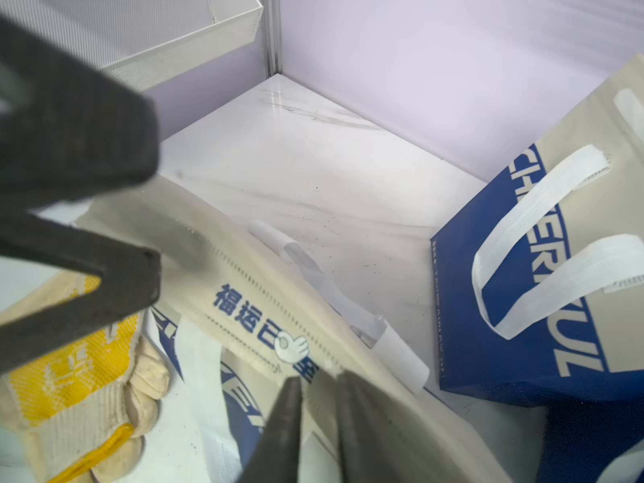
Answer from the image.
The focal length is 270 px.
Point (x=554, y=348) further away than point (x=331, y=152)? Return a boolean. False
What's the distance from my viewpoint to point (x=206, y=287)? (Unit: centimeters) About 11.2 centimeters.
camera to point (x=285, y=77) distance pls
(Unit: centimeters) 64.4 centimeters.
Estimate how far from the lens point (x=416, y=30) is. (Unit: centimeters) 45.3 centimeters or so.
What's the z-distance of point (x=275, y=120) from the camera? (Unit: centimeters) I'd say 56.1 centimeters.
Estimate the distance between the camera and point (x=614, y=238). (Unit: centimeters) I'd estimate 16.3 centimeters.
If I drew a straight line from point (x=416, y=30) to point (x=285, y=77), how long would it be? (Unit: centimeters) Straight line: 31.5 centimeters.
